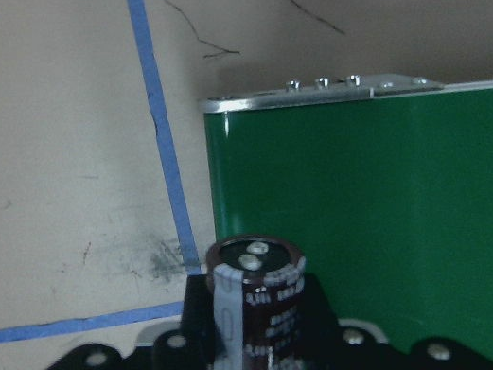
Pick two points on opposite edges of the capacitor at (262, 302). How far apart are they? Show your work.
Real size ≈ 2.6 cm
Endpoints: (214, 302), (298, 302)
Size in the image = 298 - 214 = 84 px
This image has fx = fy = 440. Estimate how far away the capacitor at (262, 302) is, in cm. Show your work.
Distance from the camera = focal length × real size / size in the image = 440 × 2.6 / 84 = 13.6 cm
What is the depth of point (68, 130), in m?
0.28
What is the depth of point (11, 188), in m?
0.29
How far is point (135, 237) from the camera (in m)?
0.30
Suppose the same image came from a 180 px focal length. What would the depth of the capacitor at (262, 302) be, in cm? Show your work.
Distance from the camera = focal length × real size / size in the image = 180 × 2.6 / 84 = 5.6 cm
